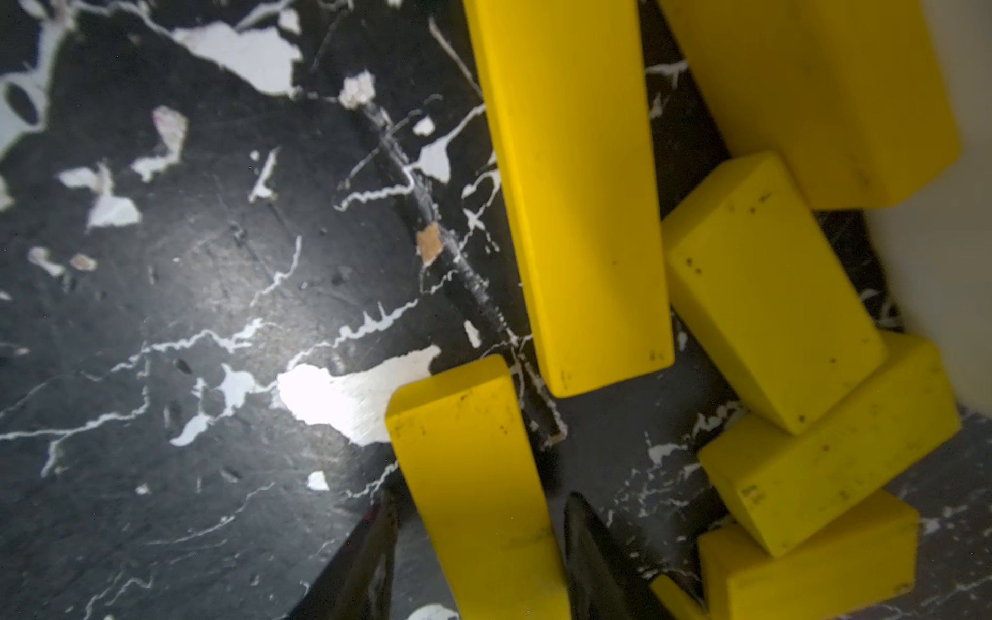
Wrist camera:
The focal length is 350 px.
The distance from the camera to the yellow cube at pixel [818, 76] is 5.9 centimetres.
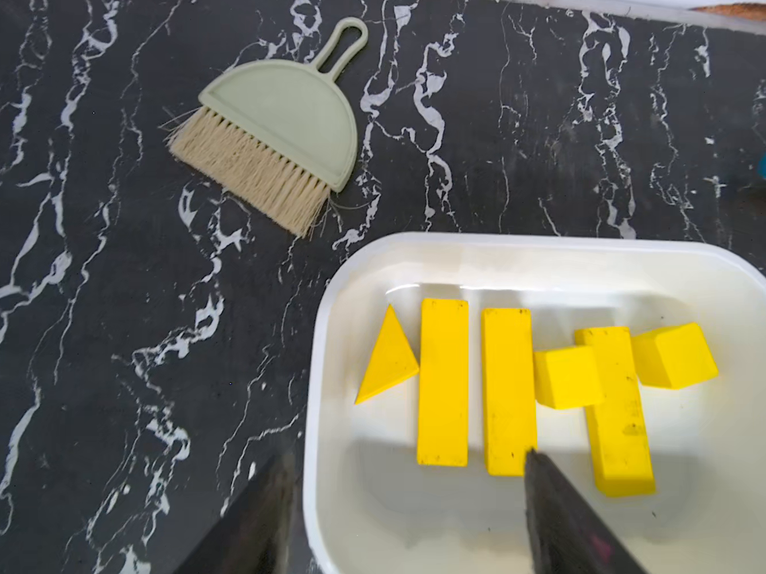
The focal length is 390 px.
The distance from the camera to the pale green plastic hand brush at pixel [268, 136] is 27.0 centimetres.
